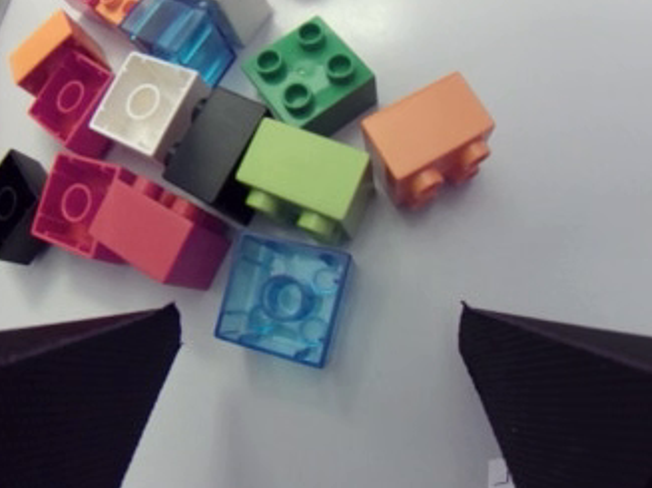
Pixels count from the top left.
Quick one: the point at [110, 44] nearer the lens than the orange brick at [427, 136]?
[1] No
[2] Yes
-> [1]
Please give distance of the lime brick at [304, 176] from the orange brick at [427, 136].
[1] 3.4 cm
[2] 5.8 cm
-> [1]
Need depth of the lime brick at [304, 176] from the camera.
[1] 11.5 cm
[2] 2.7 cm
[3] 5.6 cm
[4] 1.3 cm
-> [1]
